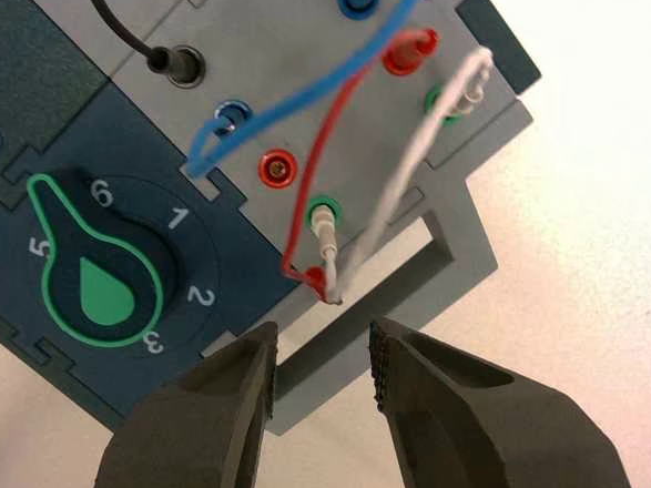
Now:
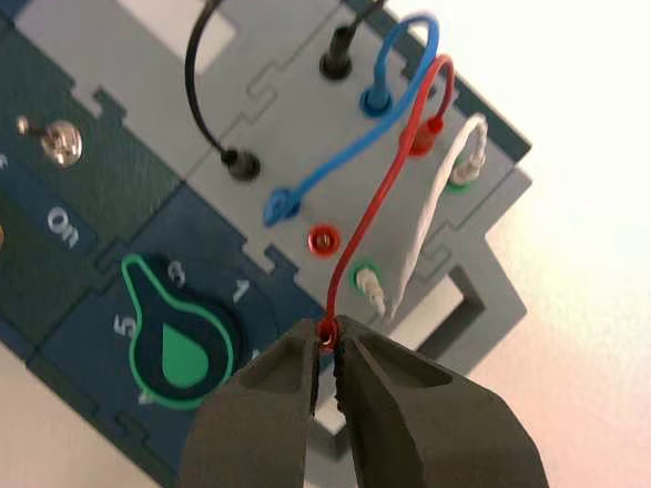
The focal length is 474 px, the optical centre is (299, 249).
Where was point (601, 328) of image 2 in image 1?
[569, 272]
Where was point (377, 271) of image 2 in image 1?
[336, 210]
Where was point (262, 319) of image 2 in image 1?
[201, 253]
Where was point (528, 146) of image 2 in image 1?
[535, 77]
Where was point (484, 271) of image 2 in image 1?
[459, 219]
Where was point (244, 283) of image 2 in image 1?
[182, 210]
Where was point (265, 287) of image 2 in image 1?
[206, 217]
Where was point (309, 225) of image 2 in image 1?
[262, 148]
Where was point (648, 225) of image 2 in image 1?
[644, 168]
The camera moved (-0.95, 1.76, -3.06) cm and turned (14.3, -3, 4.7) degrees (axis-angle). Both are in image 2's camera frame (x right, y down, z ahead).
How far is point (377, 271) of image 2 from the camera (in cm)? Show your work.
In image 1: (336, 210)
Lens distortion: small
Corrected for the turn = (336, 210) rotated by (-14.3, 3, -4.7) degrees = (363, 325)
Shift in y = 325 - 271 = 54 px
Pixels from centre = 325 - 249 = 76 px
Depth = (focal length * move down - pixels from centre * move ahead) / shift = (474 * 1.76 - 76 * (-3.06)) / 54 = (834.24 - (-232.56)) / 54 = 1066.8 / 54 = 19.8 cm
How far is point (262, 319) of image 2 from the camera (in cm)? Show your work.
In image 1: (201, 253)
Lens distortion: small
Corrected for the turn = (201, 253) rotated by (-14.3, 3, -4.7) degrees = (229, 381)
Shift in y = 381 - 319 = 62 px
Pixels from centre = 381 - 249 = 132 px
Depth = (focal length * move down - pixels from centre * move ahead) / shift = (474 * 1.76 - 132 * (-3.06)) / 62 = (834.24 - (-403.92)) / 62 = 1238.16 / 62 = 20.0 cm
